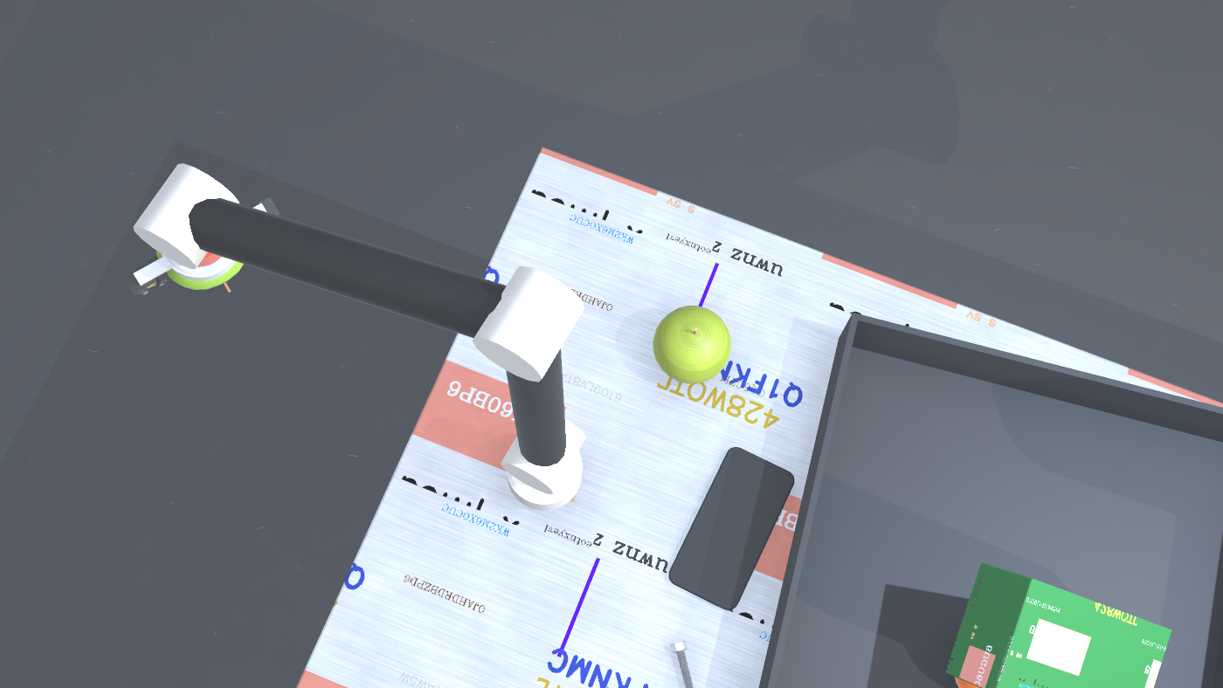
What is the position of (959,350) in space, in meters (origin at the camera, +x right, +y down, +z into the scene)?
(0.318, 0.006, 1.392)

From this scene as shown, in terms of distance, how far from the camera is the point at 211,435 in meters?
2.092

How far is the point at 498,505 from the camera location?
1401 mm

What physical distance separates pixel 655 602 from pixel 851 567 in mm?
181

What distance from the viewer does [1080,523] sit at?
1.409m

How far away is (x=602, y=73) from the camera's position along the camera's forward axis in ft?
7.484

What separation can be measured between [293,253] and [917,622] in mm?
669

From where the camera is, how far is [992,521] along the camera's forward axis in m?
1.407

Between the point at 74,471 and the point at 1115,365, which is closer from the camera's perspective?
the point at 1115,365

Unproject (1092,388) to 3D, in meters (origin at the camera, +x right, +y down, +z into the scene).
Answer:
(0.440, 0.041, 1.396)

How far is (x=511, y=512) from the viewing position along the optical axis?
1399 millimetres

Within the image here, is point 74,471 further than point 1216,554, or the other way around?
point 74,471

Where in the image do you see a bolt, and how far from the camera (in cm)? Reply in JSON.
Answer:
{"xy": [682, 662], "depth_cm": 135.2}

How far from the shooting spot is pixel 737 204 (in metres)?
2.222

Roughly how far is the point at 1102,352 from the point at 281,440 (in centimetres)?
115.9

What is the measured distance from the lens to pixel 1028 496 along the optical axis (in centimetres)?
141.5

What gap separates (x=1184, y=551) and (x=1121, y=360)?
80.5 cm

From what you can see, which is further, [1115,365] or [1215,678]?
[1115,365]
